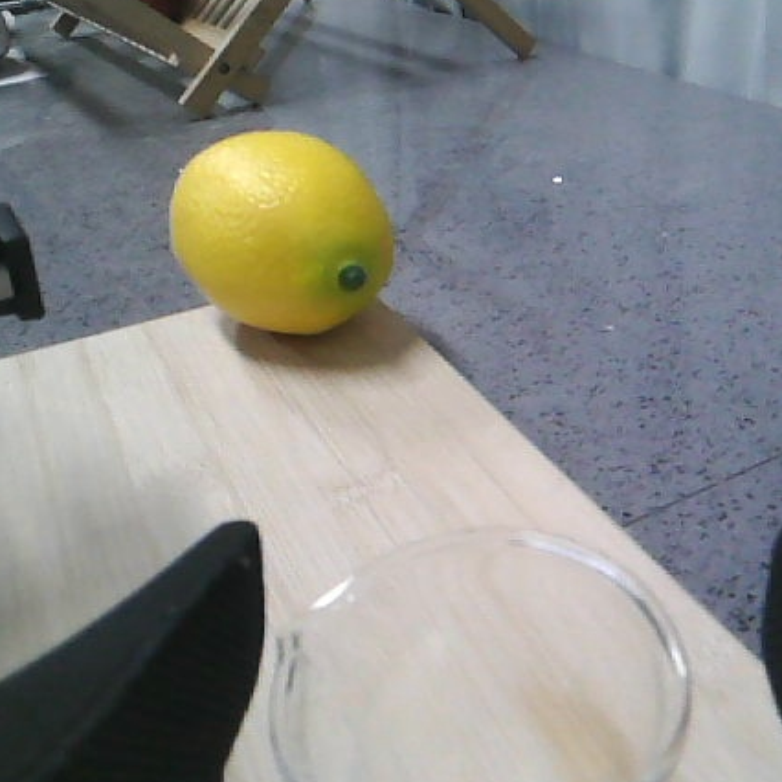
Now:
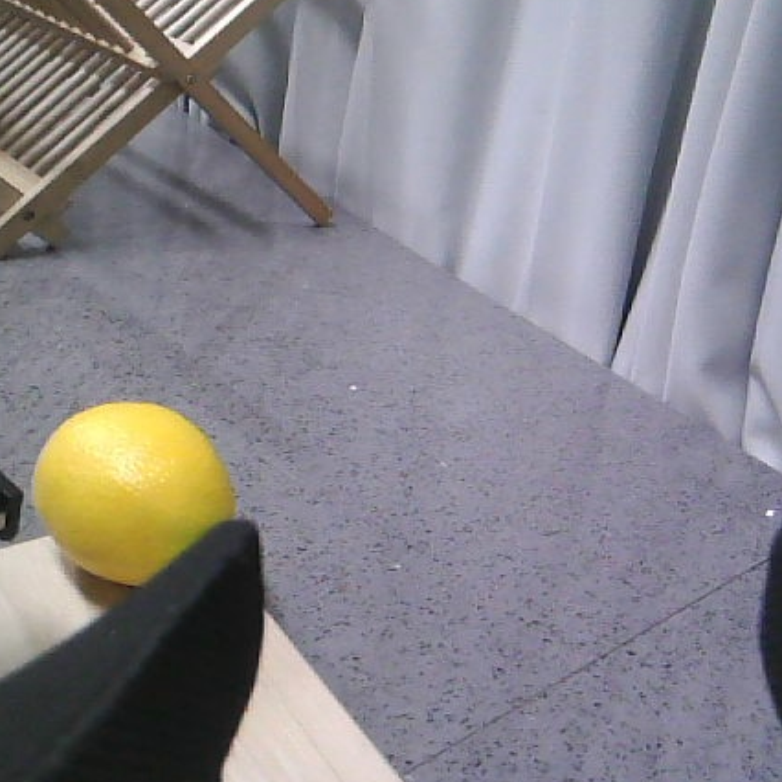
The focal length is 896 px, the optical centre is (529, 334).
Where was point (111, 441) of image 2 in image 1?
[234, 159]
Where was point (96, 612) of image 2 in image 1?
[252, 365]
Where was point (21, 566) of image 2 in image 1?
[178, 330]
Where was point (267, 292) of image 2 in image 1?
[465, 114]
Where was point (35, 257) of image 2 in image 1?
[238, 114]
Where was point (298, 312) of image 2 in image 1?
[498, 126]
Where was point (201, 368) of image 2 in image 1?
[393, 178]
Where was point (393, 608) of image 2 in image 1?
[606, 366]
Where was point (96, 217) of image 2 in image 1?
[300, 79]
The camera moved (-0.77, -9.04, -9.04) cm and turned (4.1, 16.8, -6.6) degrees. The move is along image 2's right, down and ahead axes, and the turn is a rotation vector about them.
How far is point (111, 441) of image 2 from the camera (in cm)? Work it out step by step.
Same point in image 1: (234, 159)
Lens distortion: small
Corrected for the turn = (234, 159) rotated by (-4.1, -16.8, 6.6) degrees = (-68, 150)
Shift in y = 150 − 441 = -291 px
Pixels from centre = 150 − 334 = -184 px
Depth = (focal length × move down − pixels from centre × move ahead) ÷ shift = (896 × (-9.04) − (-184) × (-9.04)) ÷ (-291) = (-8099.84 − 1663.36) ÷ (-291) = -9763.2 ÷ (-291) = 33.6 cm
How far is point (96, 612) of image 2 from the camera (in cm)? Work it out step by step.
Same point in image 1: (252, 365)
Lens distortion: small
Corrected for the turn = (252, 365) rotated by (-4.1, -16.8, 6.6) degrees = (-83, 385)
Shift in y = 385 − 612 = -227 px
Pixels from centre = 385 − 334 = 51 px
Depth = (focal length × move down − pixels from centre × move ahead) ÷ shift = (896 × (-9.04) − 51 × (-9.04)) ÷ (-227) = (-8099.84 − (-461.04)) ÷ (-227) = -7638.8 ÷ (-227) = 33.7 cm
